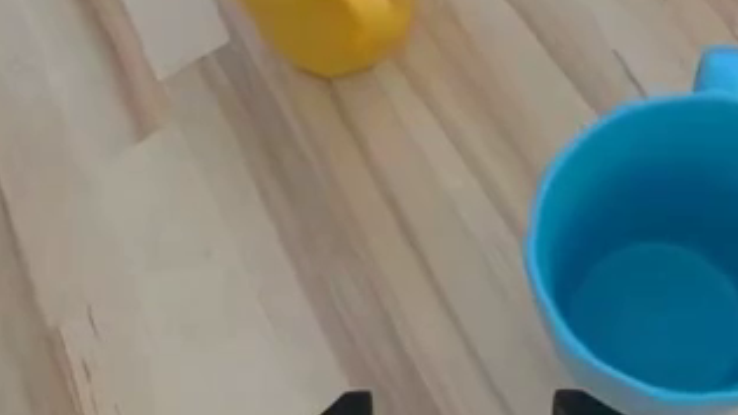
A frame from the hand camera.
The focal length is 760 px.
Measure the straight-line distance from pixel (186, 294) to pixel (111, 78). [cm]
Looks like 12.7 cm.
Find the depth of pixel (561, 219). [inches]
9.2 in or so.
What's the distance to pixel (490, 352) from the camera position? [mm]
Roughly 293 mm.
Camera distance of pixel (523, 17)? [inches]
Pixel (523, 17) sits about 13.9 in away.
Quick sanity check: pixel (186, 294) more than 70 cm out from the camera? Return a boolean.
false
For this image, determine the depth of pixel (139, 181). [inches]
Its depth is about 14.3 in.
